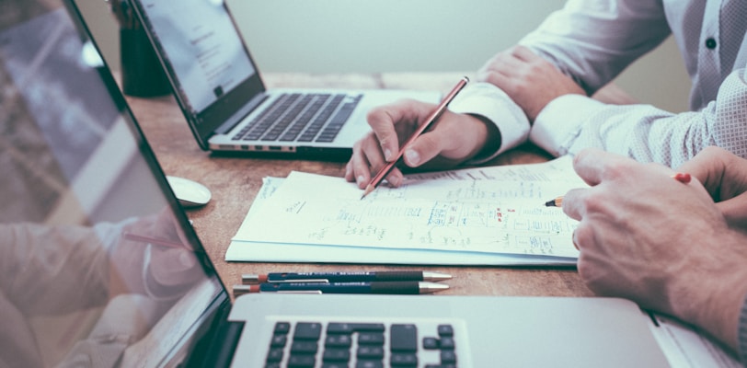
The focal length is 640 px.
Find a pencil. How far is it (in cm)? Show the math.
Location: (675, 177)
Endpoints: (545, 204), (690, 177)
Apparent size = sqrt((690 - 545)^2 + (204 - 177)^2) = 147 px
Real size ≈ 9.8 cm
Depth = focal length * real size / apparent size = 640 * 9.8 / 147 = 42.7 cm
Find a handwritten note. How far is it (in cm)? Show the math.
Location: (424, 212)
Endpoints: (245, 221), (584, 185)
Apparent size = sqrt((584 - 245)^2 + (221 - 185)^2) = 341 px
Real size ≈ 27.6 cm
Depth = focal length * real size / apparent size = 640 * 27.6 / 341 = 51.8 cm
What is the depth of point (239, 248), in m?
0.479
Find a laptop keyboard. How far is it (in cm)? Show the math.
Location: (301, 118)
Endpoints: (234, 135), (360, 100)
Apparent size = sqrt((360 - 234)^2 + (135 - 100)^2) = 131 px
Real size ≈ 15.1 cm
Depth = focal length * real size / apparent size = 640 * 15.1 / 131 = 73.8 cm
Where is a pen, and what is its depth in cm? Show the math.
Location: (344, 287)
Endpoints: (234, 289), (447, 287)
Apparent size = sqrt((447 - 234)^2 + (289 - 287)^2) = 213 px
Real size ≈ 14.1 cm
Depth = focal length * real size / apparent size = 640 * 14.1 / 213 = 42.4 cm
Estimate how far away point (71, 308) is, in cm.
31.3
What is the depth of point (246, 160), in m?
0.662
